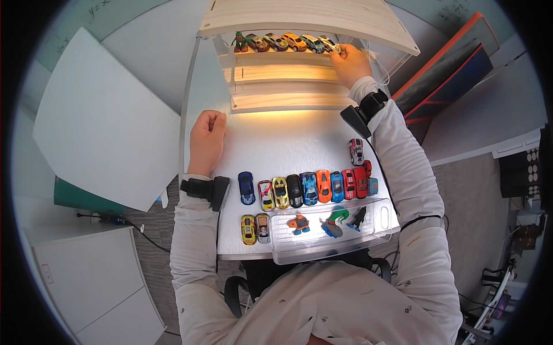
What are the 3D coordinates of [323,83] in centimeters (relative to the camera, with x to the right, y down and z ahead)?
(10.6, -21.7, 41.0)

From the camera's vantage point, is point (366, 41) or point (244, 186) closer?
point (244, 186)

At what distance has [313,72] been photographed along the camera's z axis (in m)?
0.363

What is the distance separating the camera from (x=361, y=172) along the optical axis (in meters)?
0.373

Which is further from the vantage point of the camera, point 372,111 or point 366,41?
point 366,41

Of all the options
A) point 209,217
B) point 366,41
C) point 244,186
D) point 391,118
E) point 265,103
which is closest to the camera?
point 391,118

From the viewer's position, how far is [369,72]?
28.3 cm

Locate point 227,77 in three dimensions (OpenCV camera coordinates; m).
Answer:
(-0.123, -0.203, 0.344)

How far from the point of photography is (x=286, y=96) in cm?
39.4

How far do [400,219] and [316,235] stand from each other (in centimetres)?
18.4

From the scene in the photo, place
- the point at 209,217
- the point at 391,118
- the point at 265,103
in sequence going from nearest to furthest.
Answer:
the point at 391,118
the point at 209,217
the point at 265,103

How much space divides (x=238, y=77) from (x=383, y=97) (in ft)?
0.979

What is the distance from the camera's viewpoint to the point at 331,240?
36.6 centimetres

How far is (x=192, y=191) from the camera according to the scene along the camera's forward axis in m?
0.304

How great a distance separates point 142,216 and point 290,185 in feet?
3.942

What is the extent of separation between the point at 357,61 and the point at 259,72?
0.209 metres

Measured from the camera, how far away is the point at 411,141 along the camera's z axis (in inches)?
9.49

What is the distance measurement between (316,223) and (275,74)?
0.340 meters

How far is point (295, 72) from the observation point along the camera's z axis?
35.6 cm

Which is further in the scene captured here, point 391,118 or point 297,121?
point 297,121

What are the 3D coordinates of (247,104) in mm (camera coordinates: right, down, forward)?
(-81, -146, 384)

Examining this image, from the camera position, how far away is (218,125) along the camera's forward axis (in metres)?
0.318

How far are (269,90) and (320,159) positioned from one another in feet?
0.669
